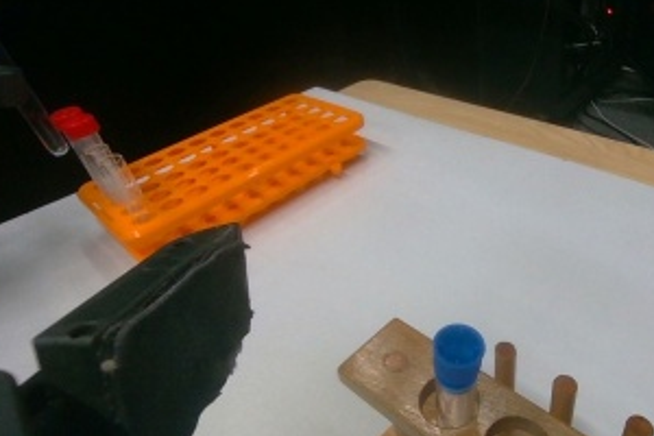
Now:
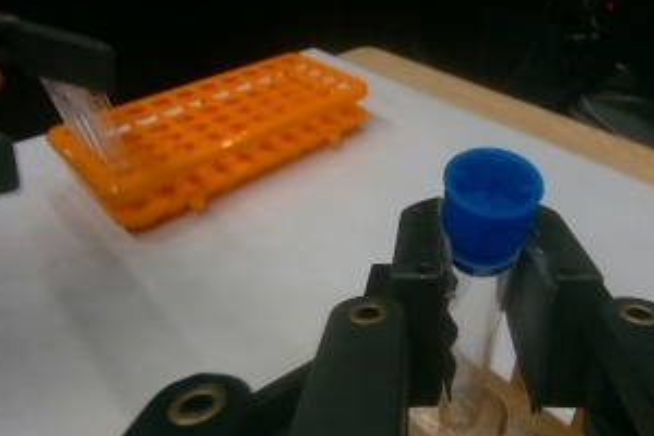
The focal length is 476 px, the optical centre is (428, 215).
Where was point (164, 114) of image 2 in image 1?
[179, 162]
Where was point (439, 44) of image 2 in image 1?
[443, 68]
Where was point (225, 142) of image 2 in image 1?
[235, 182]
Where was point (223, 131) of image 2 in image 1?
[233, 172]
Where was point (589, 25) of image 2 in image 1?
[589, 32]
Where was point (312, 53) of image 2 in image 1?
[314, 92]
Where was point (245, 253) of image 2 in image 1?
[258, 282]
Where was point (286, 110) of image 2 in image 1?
[289, 147]
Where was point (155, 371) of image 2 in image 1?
hidden
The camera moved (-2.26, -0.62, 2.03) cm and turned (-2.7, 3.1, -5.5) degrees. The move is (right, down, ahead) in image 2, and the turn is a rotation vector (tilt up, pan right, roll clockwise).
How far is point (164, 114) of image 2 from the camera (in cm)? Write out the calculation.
Same point in image 1: (179, 162)
Lens distortion: small
Without the rotation = (179, 162) rotated by (2.7, -3.1, 5.5) degrees = (151, 111)
Shift in x = 151 − 164 = -13 px
Pixels from centre = 151 − 428 = -277 px
Depth = (focal length × move right − pixels from centre × move ahead) / shift = (476 × (-2.26) − (-277) × 2.03) / (-13) = (-1075.76 − (-562.31)) / (-13) = -513.45 / (-13) = 39.5 cm
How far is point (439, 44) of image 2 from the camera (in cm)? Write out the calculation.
Same point in image 1: (443, 68)
Lens distortion: small
Without the rotation = (443, 68) rotated by (2.7, -3.1, 5.5) degrees = (433, 44)
Shift in x = 433 − 439 = -6 px, too small to triangulate
Estimated depth ≈ 168.9 cm
